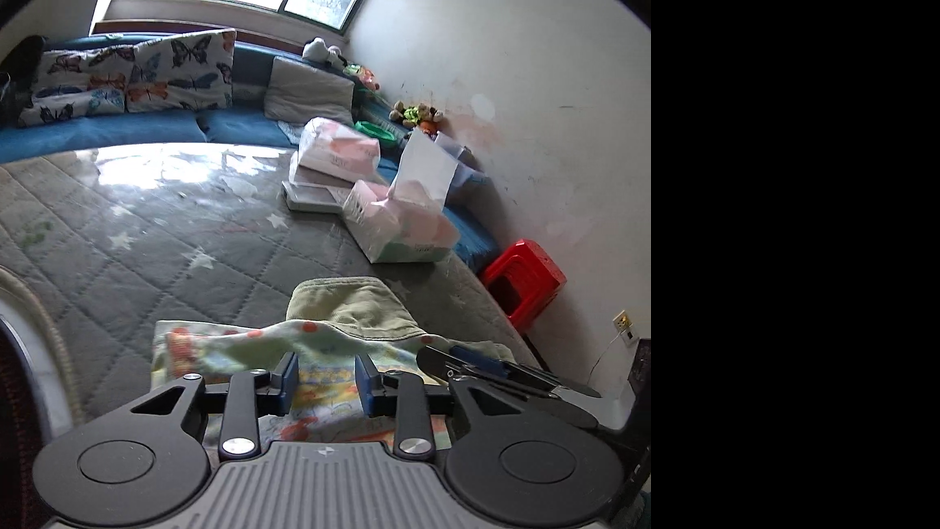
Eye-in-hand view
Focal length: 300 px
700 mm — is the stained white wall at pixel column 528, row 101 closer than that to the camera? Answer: nope
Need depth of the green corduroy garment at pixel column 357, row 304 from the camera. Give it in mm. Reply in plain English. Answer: The green corduroy garment at pixel column 357, row 304 appears at a camera distance of 247 mm.
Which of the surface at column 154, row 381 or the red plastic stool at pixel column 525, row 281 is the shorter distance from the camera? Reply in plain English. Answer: Of the surface at column 154, row 381 and the red plastic stool at pixel column 525, row 281, the camera is closer to the surface at column 154, row 381.
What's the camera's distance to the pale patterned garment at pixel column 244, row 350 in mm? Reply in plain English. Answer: The pale patterned garment at pixel column 244, row 350 sits 175 mm from the camera.
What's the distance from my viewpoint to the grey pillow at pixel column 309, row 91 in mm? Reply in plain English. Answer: The range from the camera to the grey pillow at pixel column 309, row 91 is 1591 mm.
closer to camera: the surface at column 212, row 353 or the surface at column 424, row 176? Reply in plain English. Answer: When the surface at column 212, row 353 and the surface at column 424, row 176 are compared by distance to the camera, the closer is the surface at column 212, row 353.
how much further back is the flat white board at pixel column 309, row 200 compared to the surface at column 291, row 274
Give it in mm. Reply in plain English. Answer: Depth-wise, the flat white board at pixel column 309, row 200 exceeds the surface at column 291, row 274 by 75 mm.
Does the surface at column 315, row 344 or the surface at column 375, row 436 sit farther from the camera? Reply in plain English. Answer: Of the two, the surface at column 315, row 344 and the surface at column 375, row 436, the farther is the surface at column 315, row 344.
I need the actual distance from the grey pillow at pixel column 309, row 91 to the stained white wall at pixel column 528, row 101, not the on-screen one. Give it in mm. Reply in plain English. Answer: The distance separating the grey pillow at pixel column 309, row 91 and the stained white wall at pixel column 528, row 101 is roughly 1311 mm.
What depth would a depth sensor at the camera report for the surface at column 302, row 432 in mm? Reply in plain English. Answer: The camera sees the surface at column 302, row 432 at a depth of 151 mm.
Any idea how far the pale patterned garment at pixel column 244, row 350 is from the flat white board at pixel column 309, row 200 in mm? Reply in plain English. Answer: Measured point to point, the pale patterned garment at pixel column 244, row 350 and the flat white board at pixel column 309, row 200 are 216 mm apart.
